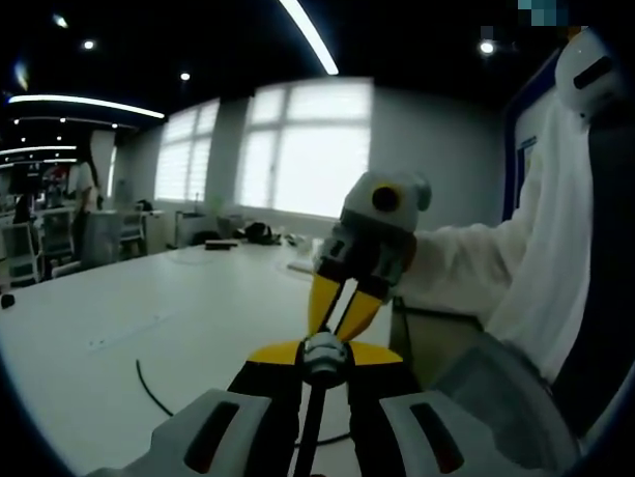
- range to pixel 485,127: 5.6 feet
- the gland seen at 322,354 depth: 0.3 feet
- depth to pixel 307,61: 7.2 feet
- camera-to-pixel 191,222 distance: 4.7 feet
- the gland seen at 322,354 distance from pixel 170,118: 15.7 feet
